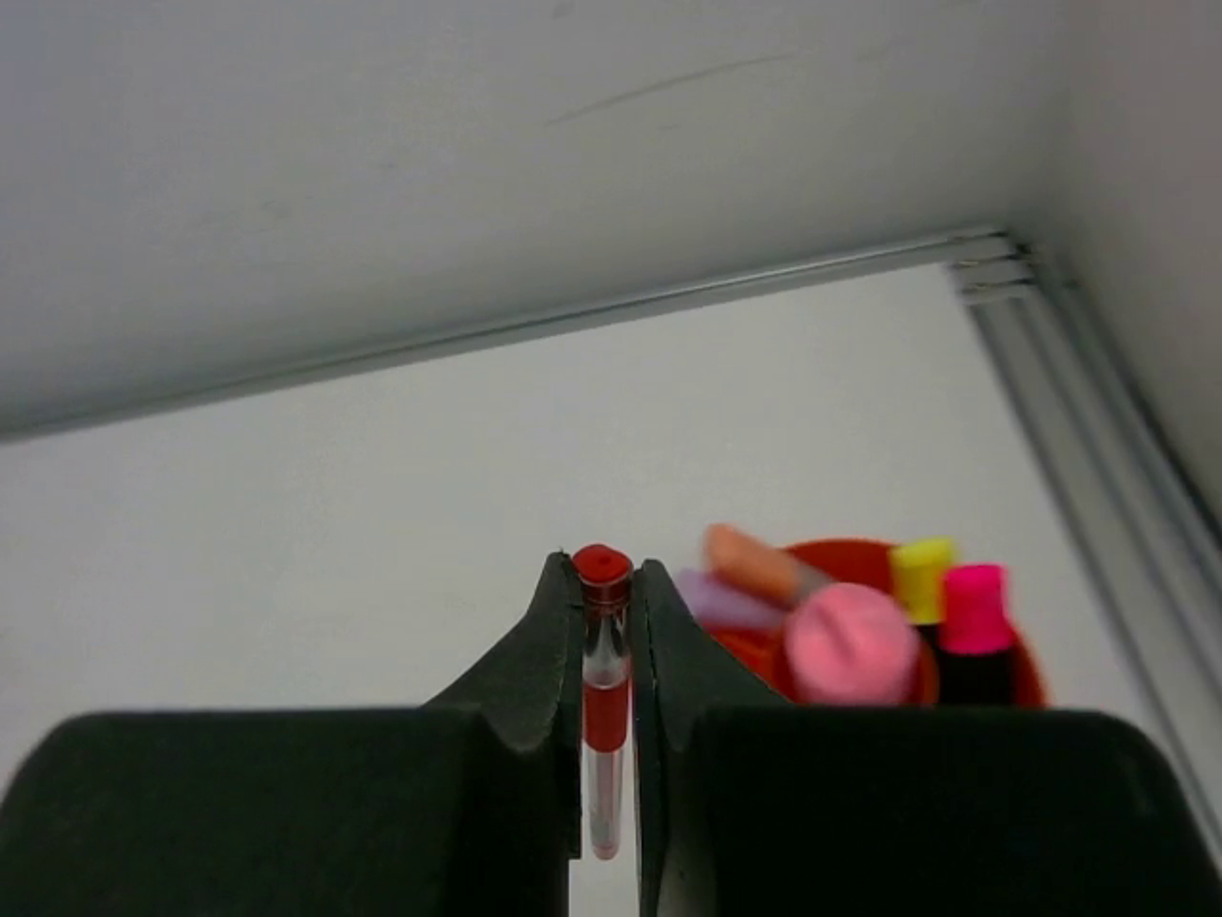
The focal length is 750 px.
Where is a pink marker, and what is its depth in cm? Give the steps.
Pixel: (850, 640)
Endpoints: (783, 643), (919, 643)
Span in pixels = 919 - 783 = 136 px
Physical span ≈ 4.5 cm
Depth = focal length · physical span / span in pixels = 750 · 4.5 / 136 = 24.8 cm
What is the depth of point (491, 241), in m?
0.630
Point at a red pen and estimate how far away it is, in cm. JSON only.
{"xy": [604, 572], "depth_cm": 13.2}
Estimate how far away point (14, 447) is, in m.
0.713
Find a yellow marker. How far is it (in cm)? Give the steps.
Pixel: (919, 562)
Endpoints: (922, 541), (922, 625)
Span in pixels = 625 - 541 = 84 px
Physical span ≈ 3.5 cm
Depth = focal length · physical span / span in pixels = 750 · 3.5 / 84 = 31.2 cm
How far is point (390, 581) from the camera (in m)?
0.510
